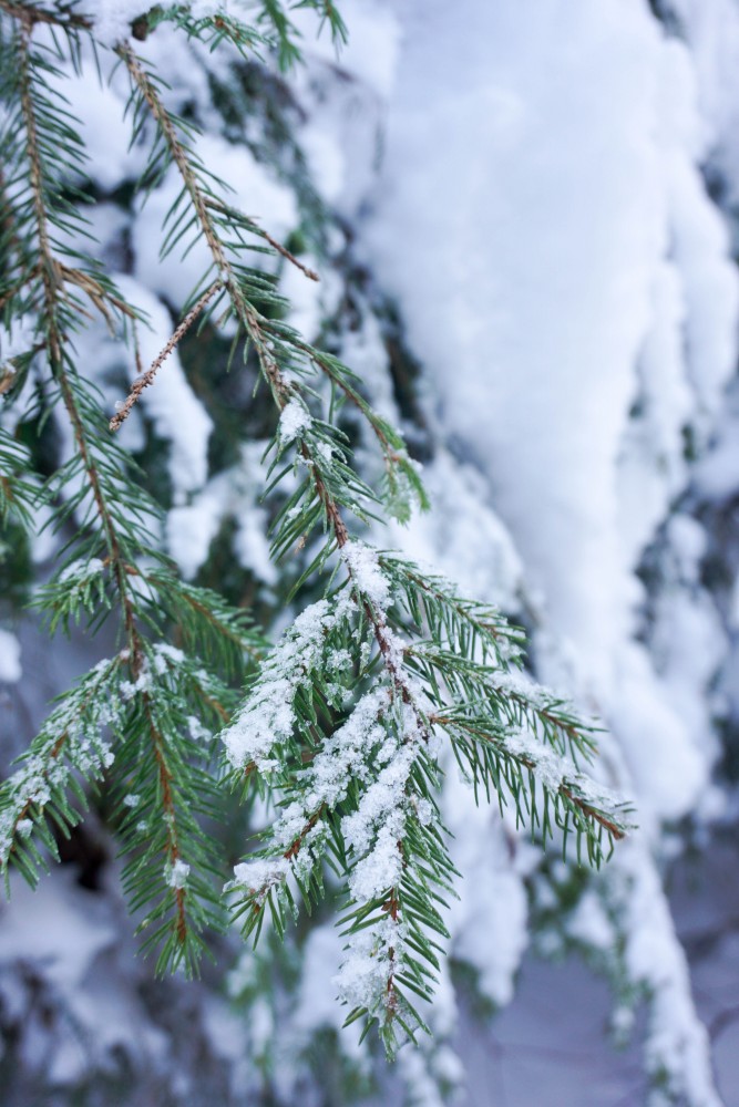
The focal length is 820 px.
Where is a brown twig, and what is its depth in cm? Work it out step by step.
Position in the image: (163, 357)
Edges: (110, 428), (218, 280)
Apparent size = sqrt((218 - 110)^2 + (428 - 280)^2) = 183 px
Physical size ≈ 6.0 cm
Depth = focal length * physical size / apparent size = 820 * 6.0 / 183 = 26.9 cm
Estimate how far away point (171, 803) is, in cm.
30.1
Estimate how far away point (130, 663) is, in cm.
31.5
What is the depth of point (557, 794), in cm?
26.1
